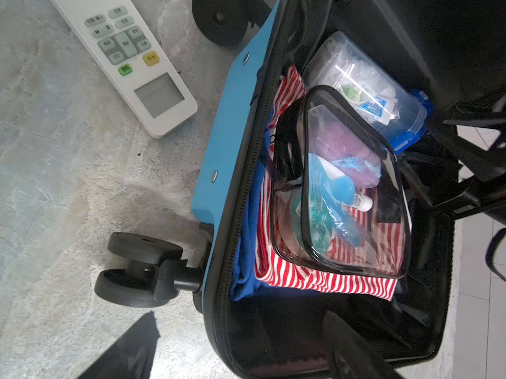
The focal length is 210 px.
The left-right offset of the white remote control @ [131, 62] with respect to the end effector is 3.7 inches to the left.
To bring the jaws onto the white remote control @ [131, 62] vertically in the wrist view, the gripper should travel 4.1 inches up.
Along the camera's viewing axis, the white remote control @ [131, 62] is 7.2 inches out.
